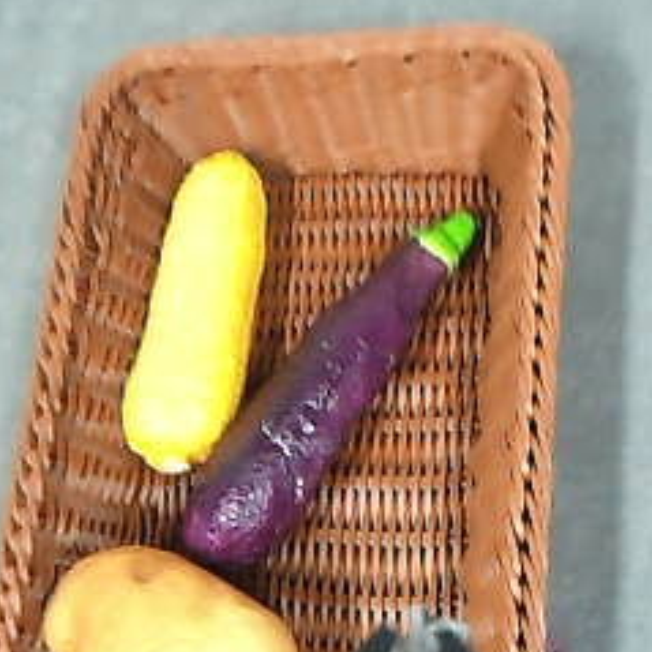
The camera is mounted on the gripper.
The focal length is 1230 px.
[request] To reach the purple eggplant starting at the tan potato, which would be the wrong way to move in the image, left or right?
[reply] left
[request] If a crop box centered on the tan potato were slid until it was centered on the purple eggplant, would it slide right or left?
[reply] right
[request] If the image were rotated a full 360 degrees, which side would the basket at (519, 312) be on, left or right?
[reply] right
